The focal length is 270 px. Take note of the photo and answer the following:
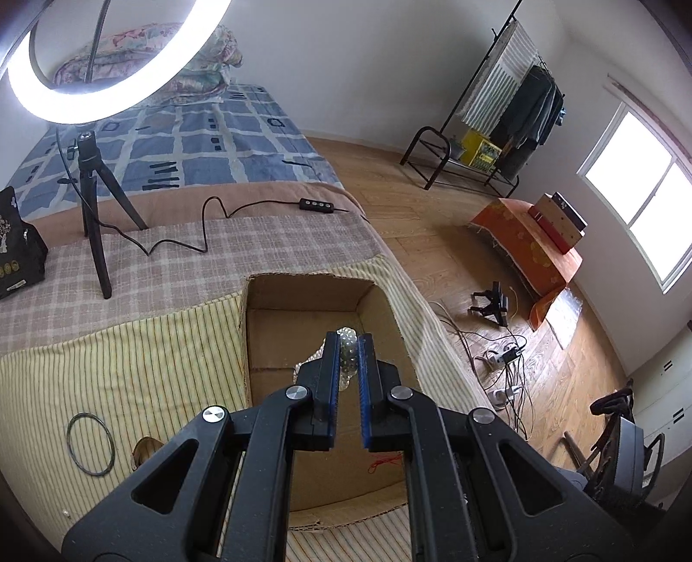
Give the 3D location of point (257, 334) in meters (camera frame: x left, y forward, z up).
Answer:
(0.104, 0.290, -0.071)

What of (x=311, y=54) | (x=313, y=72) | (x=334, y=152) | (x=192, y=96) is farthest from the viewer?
(x=334, y=152)

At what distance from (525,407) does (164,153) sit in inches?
56.94

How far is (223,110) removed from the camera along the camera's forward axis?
744mm

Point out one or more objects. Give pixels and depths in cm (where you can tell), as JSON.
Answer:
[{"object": "open cardboard box", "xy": [303, 281], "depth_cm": 30.2}, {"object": "twisted pearl necklace", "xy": [346, 342]}]

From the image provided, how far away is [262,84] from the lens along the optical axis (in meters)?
1.141

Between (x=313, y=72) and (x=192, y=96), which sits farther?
(x=313, y=72)

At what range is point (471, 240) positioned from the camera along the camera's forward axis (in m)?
1.474

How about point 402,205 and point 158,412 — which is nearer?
point 158,412

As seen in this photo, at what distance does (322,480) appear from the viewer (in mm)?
207

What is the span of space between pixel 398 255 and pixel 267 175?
668mm

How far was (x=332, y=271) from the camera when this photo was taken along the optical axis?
1.342 feet

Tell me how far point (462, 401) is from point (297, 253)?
1.112 ft

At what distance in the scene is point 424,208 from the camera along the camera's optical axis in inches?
58.07

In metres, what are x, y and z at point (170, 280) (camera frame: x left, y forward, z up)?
(0.229, 0.292, -0.010)

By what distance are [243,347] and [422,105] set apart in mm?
2080

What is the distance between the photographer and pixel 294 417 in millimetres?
69

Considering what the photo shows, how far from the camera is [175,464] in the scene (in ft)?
0.139
